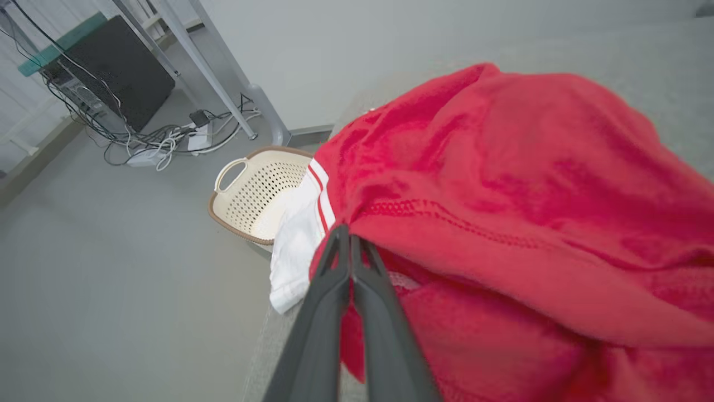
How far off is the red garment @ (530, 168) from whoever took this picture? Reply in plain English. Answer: In this image, the depth of the red garment @ (530, 168) is roughly 13.3cm.
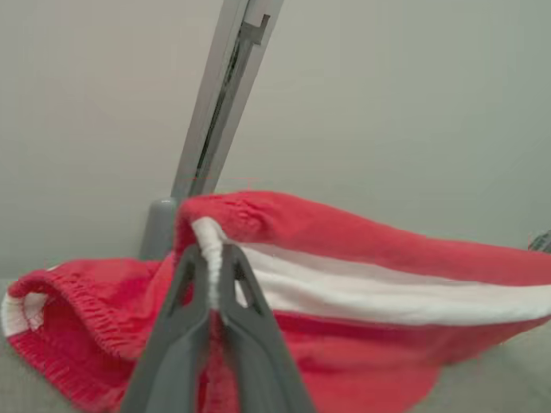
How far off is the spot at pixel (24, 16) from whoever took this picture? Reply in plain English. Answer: In this image, the depth of the spot at pixel (24, 16) is roughly 26.8cm.
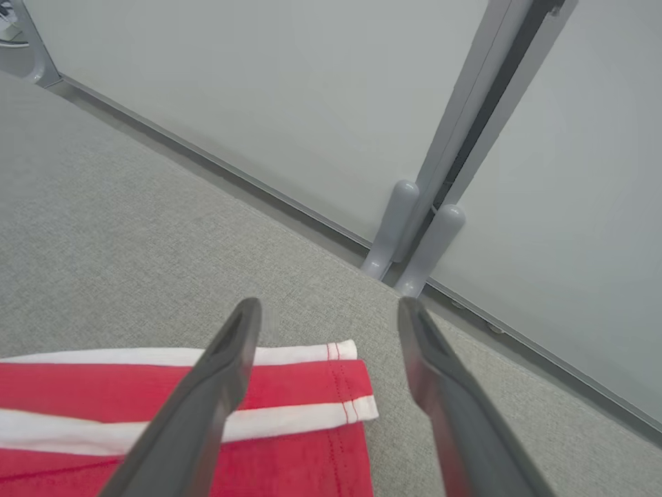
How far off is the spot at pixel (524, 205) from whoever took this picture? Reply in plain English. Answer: In this image, the depth of the spot at pixel (524, 205) is roughly 42.6cm.
